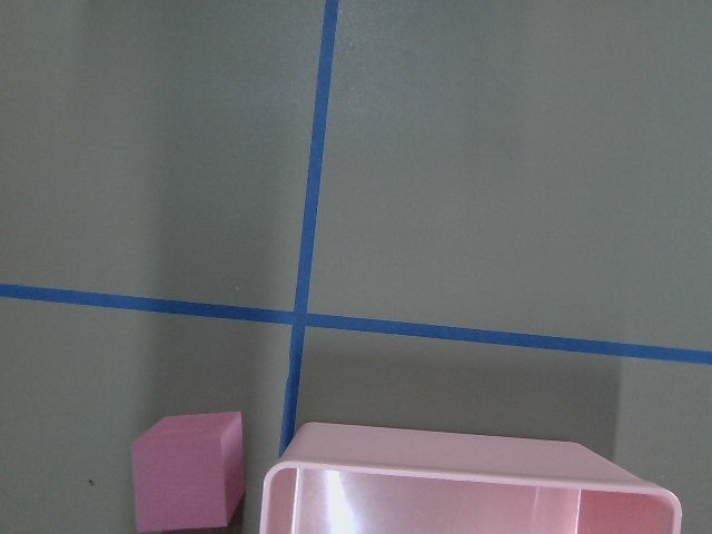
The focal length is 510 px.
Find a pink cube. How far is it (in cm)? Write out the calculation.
Pixel: (189, 470)
Edges: (134, 476), (242, 468)
Size in pixels = √((242 − 134)² + (476 − 468)²) = 108 px
Real size ≈ 7.6 cm
Distance = focal length × real size ÷ size in pixels = 510 × 7.6 ÷ 108 = 35.9 cm
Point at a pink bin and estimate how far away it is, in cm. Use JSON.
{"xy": [313, 486], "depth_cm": 40.1}
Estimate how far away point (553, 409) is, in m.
0.41
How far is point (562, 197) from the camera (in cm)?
40.1
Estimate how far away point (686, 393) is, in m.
0.41
